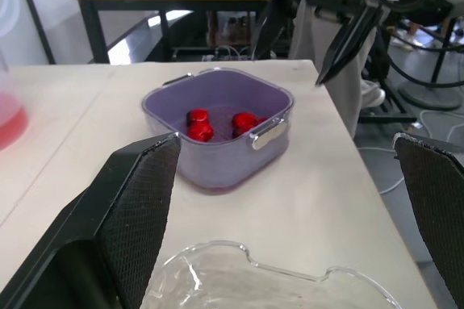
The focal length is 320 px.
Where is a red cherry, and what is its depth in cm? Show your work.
Position in the image: (202, 131)
Opposite edges: (188, 132), (214, 132)
Size in pixels = 214 − 188 = 26 px
Real size ≈ 3.2 cm
Depth = focal length × real size ÷ size in pixels = 320 × 3.2 ÷ 26 = 39.4 cm
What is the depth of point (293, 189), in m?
0.35
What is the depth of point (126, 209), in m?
0.06
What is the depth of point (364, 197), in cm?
34.6
